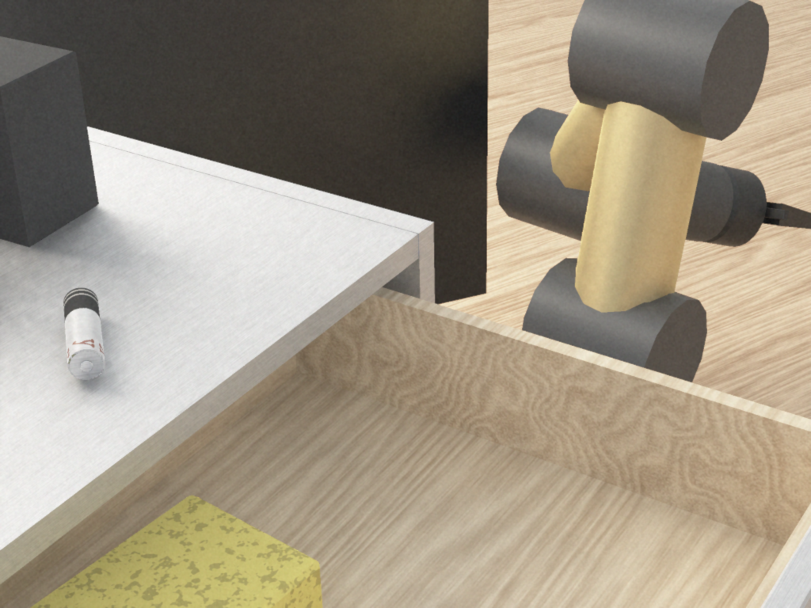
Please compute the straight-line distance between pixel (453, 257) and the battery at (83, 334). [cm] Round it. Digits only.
79
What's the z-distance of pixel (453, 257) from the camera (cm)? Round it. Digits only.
132
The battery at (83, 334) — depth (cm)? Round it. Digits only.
55
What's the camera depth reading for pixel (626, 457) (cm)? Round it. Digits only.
62
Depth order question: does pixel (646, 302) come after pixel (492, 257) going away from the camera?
Nope.
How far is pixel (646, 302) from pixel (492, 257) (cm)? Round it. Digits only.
57
